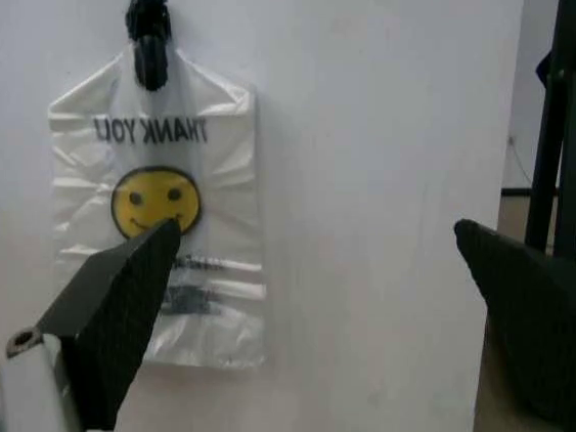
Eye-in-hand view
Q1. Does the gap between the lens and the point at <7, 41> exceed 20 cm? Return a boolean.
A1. true

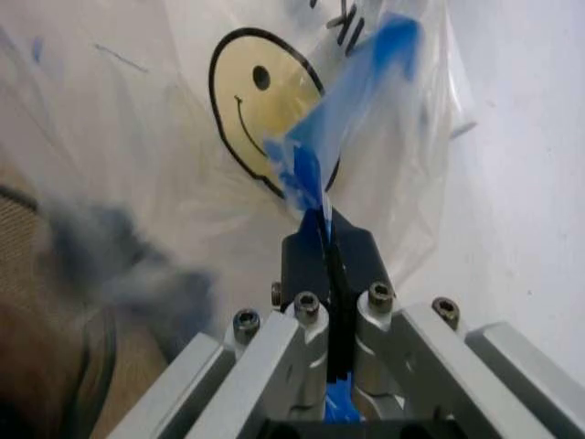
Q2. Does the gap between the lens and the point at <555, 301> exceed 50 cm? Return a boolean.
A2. false

